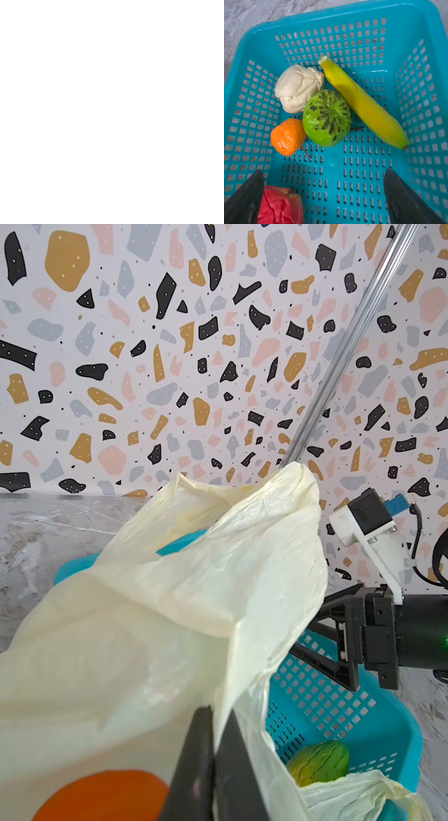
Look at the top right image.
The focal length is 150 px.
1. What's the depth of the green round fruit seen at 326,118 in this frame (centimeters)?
Around 18.6 centimeters.
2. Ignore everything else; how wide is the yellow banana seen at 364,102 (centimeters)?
Roughly 3.2 centimeters.
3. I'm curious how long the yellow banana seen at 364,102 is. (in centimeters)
close to 15.5 centimeters
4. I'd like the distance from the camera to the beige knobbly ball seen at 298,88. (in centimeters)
22.4 centimeters.
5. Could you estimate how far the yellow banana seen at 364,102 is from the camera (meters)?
Roughly 0.220 meters.
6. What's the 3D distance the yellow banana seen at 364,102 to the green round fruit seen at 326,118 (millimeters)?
About 67 millimeters.
